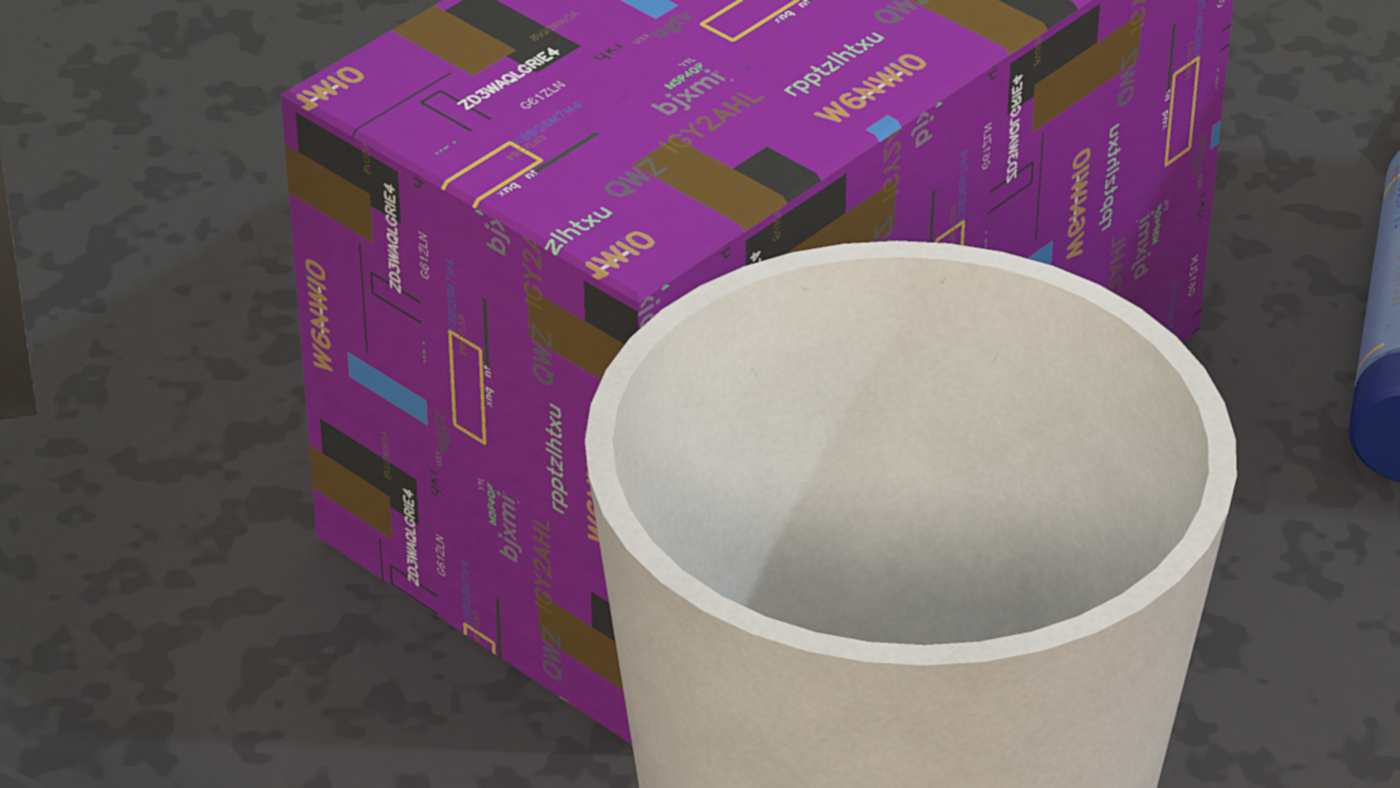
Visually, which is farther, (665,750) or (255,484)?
(255,484)

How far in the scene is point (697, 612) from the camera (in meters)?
0.420

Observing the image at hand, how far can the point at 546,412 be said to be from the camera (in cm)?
52.3

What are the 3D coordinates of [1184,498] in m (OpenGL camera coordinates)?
(0.055, -0.012, -0.450)

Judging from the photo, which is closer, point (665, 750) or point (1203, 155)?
point (665, 750)

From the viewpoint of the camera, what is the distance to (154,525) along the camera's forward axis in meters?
0.584

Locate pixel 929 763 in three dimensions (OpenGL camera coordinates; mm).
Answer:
(24, -39, -425)

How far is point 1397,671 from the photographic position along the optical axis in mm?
561

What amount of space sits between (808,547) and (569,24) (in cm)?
9.4

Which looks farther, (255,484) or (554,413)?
(255,484)

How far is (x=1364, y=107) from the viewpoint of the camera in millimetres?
665

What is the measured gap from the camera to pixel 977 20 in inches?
21.37

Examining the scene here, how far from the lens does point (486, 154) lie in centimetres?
51.9

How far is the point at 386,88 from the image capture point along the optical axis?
53.1 cm

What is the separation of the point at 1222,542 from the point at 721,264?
0.111m

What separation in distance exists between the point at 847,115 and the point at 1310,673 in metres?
0.107

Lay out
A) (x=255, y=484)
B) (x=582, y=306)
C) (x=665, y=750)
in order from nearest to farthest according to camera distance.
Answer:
1. (x=665, y=750)
2. (x=582, y=306)
3. (x=255, y=484)

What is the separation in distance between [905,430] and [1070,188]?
0.098 metres

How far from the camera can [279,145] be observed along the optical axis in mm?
657

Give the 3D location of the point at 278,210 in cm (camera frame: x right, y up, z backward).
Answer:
(-6.8, 3.0, -64.3)

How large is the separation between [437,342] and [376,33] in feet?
0.522

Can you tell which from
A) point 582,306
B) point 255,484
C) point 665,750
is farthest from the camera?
point 255,484
